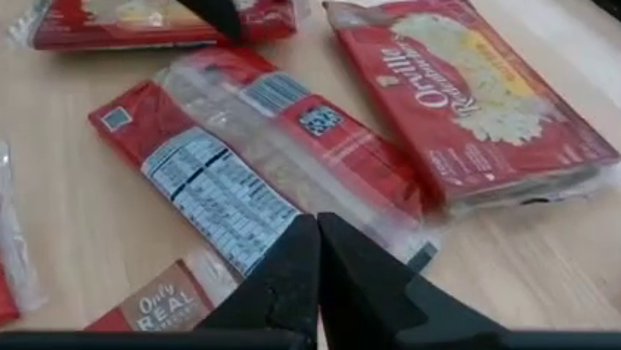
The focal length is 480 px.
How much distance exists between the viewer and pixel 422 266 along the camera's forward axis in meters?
0.210

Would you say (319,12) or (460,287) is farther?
(319,12)

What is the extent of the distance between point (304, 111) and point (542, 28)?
0.611ft

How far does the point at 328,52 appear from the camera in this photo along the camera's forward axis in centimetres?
29.6

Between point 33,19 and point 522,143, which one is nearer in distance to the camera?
point 522,143

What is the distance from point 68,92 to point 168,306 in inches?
5.96

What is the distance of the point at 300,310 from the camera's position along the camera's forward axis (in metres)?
0.064

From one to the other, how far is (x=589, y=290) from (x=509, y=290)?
3.4cm

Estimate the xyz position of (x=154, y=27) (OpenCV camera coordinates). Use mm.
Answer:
(-94, -88, 274)

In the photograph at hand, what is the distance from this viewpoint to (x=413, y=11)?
317mm

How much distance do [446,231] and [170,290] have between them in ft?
0.409

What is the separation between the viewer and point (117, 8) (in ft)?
0.937

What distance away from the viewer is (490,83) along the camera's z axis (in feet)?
0.891

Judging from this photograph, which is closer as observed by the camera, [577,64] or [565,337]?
[565,337]

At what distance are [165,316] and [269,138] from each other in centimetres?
9.6

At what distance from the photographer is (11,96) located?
10.04 inches

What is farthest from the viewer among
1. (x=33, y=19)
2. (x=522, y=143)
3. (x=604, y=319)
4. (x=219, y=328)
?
(x=33, y=19)

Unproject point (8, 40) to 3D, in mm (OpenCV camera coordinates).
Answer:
(-193, -86, 283)

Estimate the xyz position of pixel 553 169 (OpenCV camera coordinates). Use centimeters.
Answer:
(11.4, -0.3, 23.6)

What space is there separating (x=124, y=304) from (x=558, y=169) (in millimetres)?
203

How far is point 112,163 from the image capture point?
233 millimetres

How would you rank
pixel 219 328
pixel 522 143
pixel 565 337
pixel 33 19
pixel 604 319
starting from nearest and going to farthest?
pixel 565 337, pixel 219 328, pixel 604 319, pixel 522 143, pixel 33 19

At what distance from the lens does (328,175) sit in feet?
0.740
